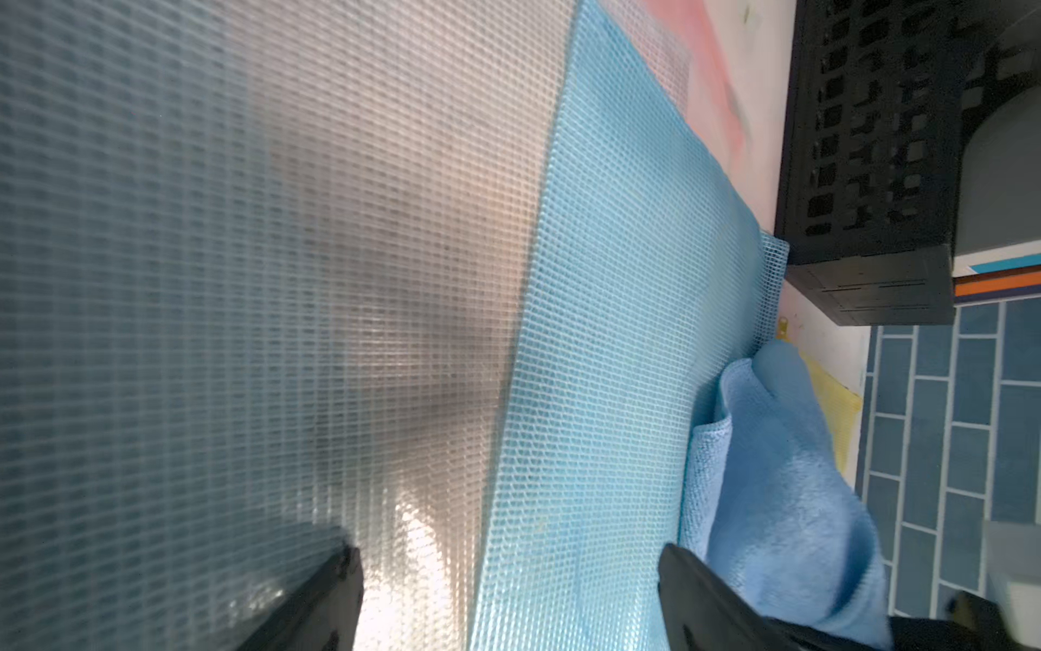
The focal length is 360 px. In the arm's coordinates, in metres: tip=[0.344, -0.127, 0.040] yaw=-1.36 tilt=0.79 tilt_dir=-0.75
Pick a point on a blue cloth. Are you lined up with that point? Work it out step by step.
Blue cloth: at (775, 523)
Going straight down, the gripper lands at: (463, 513)
Offset right in the image ≈ 0.148 m
Offset up in the image ≈ -0.037 m
Image right, in the arm's axes = (cos(yaw), sin(yaw)) = (cos(-1.36), sin(-1.36)) = (0.209, -0.978)
Image up, in the arm's axes = (-sin(yaw), cos(yaw)) = (0.978, 0.209)
Move = offset right × image right + offset up × image up = 0.148 × (0.209, -0.978) + (-0.037) × (0.978, 0.209) = (-0.005, -0.152) m
New position = tip + move = (0.344, -0.127) + (-0.005, -0.152) = (0.339, -0.279) m
Distance to move = √((-0.005)² + (-0.152)²) = 0.152 m
Lined up (within 0.02 m)? 0.152 ≥ 0.02, so no
